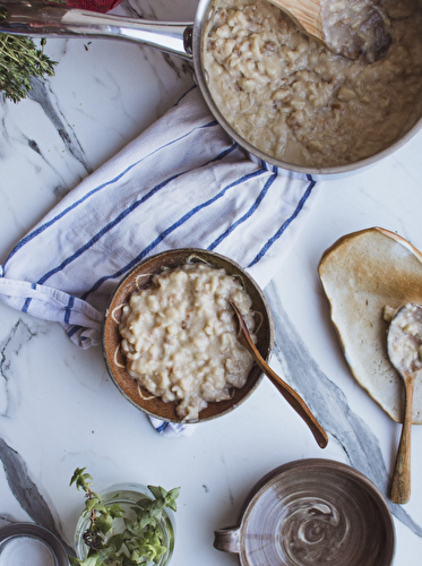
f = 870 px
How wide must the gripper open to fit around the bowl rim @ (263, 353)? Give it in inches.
5.7 inches.

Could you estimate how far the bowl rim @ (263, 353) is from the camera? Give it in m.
0.723 meters.

